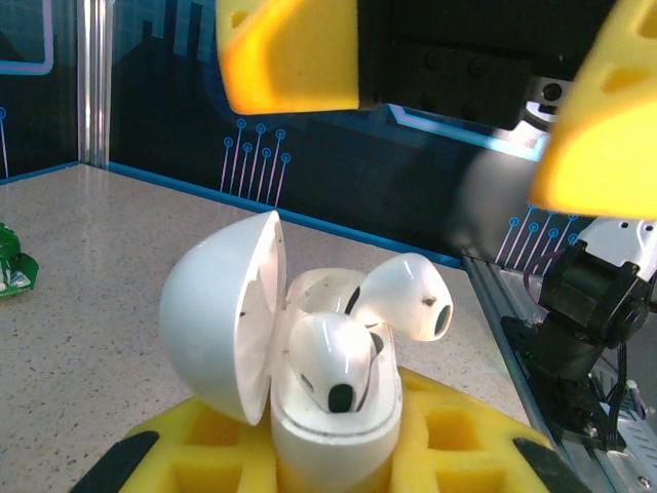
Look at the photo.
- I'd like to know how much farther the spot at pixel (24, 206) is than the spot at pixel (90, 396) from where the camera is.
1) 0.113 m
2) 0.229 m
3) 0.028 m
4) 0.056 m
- 2)
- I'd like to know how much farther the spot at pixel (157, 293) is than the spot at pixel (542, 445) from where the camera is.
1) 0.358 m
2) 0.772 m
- 1)
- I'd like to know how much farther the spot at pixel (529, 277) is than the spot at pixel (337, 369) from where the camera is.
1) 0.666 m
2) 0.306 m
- 1)
